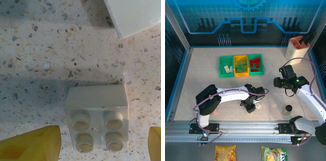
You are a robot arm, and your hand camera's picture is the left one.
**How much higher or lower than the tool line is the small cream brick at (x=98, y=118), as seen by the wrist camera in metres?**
Up: 0.012 meters.

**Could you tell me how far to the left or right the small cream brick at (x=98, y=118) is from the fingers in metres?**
Left: 0.003 meters.

